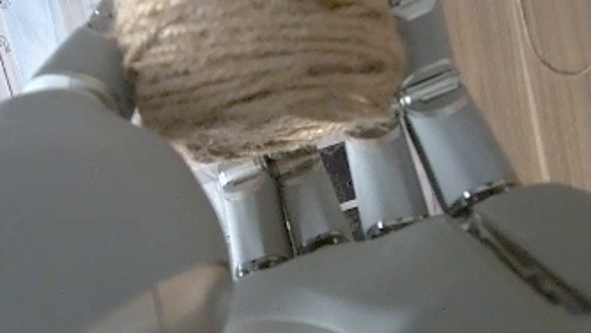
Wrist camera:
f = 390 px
front-most of the spot at pixel (x=457, y=108), the spot at pixel (x=457, y=294) = The spot at pixel (x=457, y=294).
point-to-point distance the spot at pixel (x=68, y=25)–the spot at pixel (x=510, y=130) = 570 millimetres.
the spot at pixel (x=310, y=215) z-depth = 114 millimetres.
3D dist the spot at pixel (x=457, y=294) to the spot at pixel (x=457, y=108) = 46 millimetres.
